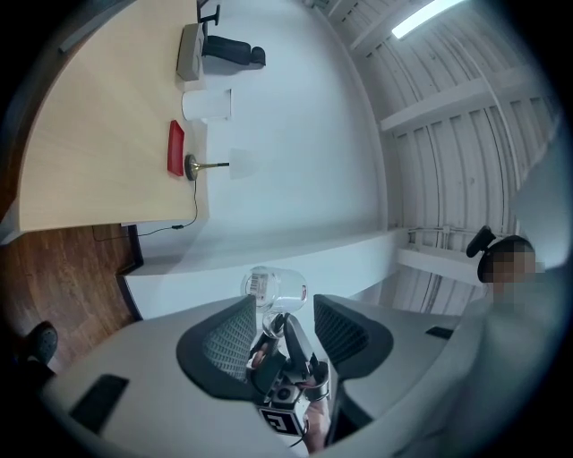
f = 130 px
Next, the distance between the surface at column 340, row 174 and the surface at column 362, row 255. I need it in m. Round it. Return JSON.
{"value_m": 0.9}
Distance from camera: which is greater, the surface at column 242, row 210 or the surface at column 340, row 174? Return JSON.
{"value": "surface at column 340, row 174"}
From the camera, how far is the surface at column 307, row 220? I need it in m. Round it. Return JSON.
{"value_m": 1.3}
